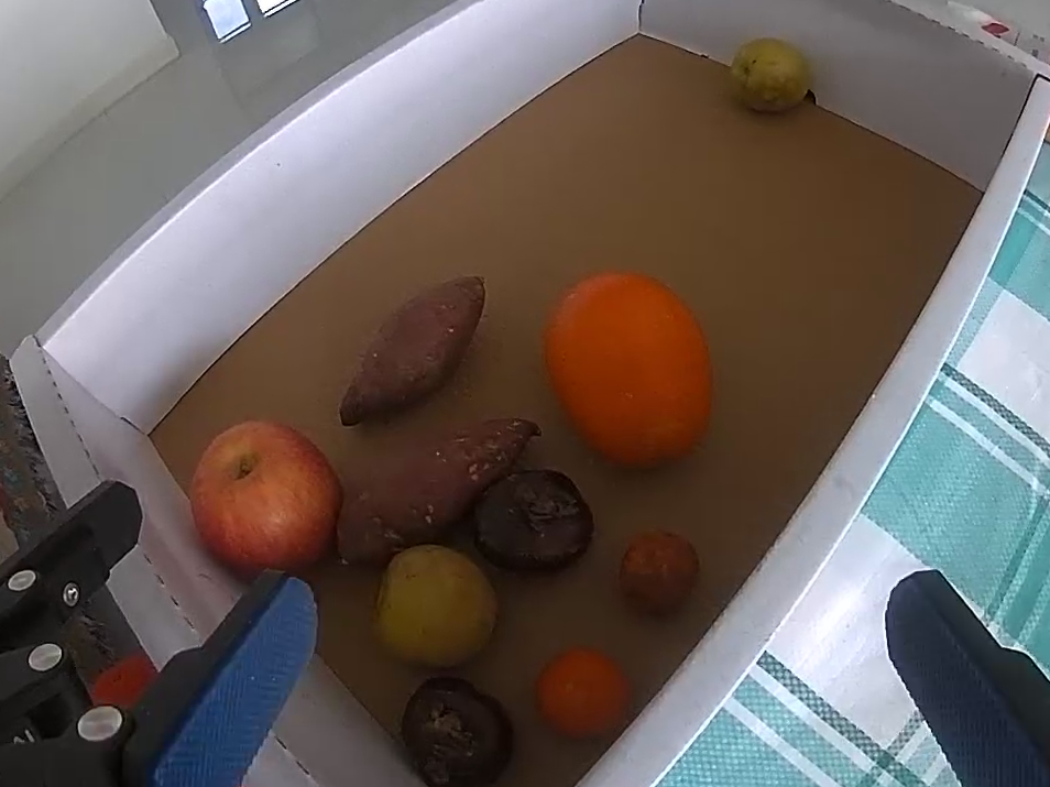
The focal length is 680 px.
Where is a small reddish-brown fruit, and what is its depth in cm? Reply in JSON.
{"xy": [659, 568], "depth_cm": 24.7}
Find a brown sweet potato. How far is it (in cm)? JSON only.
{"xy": [428, 489], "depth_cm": 26.0}
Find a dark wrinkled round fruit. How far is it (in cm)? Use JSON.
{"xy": [458, 733], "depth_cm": 22.5}
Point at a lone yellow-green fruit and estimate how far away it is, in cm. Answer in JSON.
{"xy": [769, 73], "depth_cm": 38.2}
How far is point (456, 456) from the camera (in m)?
0.27
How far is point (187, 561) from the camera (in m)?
0.22
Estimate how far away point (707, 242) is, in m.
0.36
